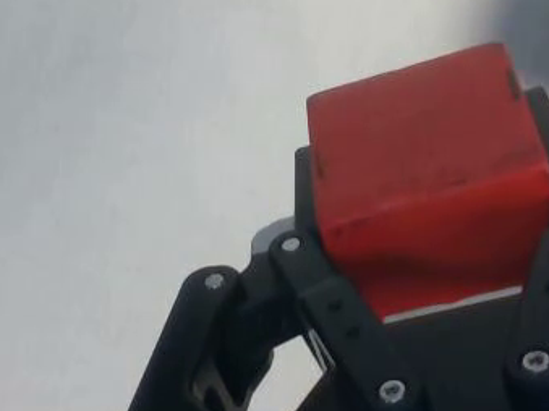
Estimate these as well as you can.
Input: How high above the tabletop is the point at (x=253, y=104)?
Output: Roughly 0 mm
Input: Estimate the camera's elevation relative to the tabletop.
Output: Roughly 364 mm
